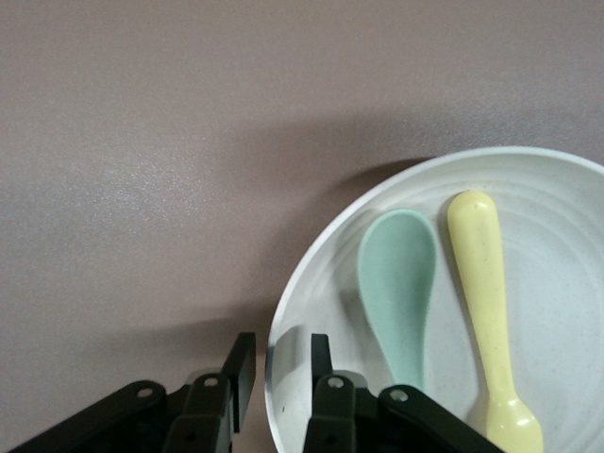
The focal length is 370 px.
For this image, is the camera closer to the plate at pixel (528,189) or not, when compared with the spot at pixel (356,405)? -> no
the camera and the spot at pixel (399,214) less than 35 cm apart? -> yes
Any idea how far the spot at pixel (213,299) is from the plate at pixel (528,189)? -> 151 mm
